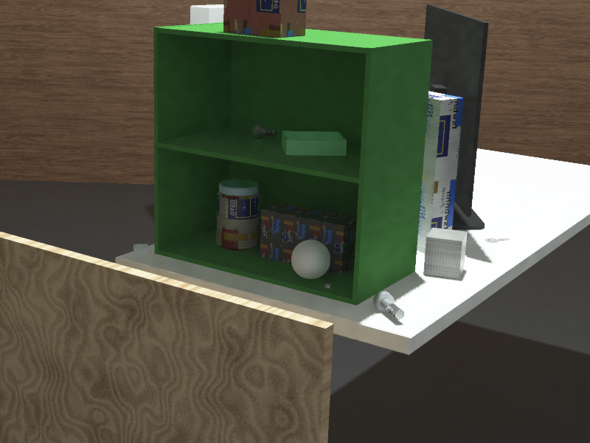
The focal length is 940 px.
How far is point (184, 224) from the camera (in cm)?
177.7
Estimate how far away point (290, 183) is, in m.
1.795
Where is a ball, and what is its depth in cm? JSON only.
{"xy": [310, 259], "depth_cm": 156.5}
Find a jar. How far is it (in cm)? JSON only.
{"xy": [237, 215], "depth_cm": 171.2}
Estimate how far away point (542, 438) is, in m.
2.525
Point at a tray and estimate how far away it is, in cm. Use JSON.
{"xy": [313, 145], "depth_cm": 160.8}
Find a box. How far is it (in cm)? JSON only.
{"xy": [304, 227], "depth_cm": 164.2}
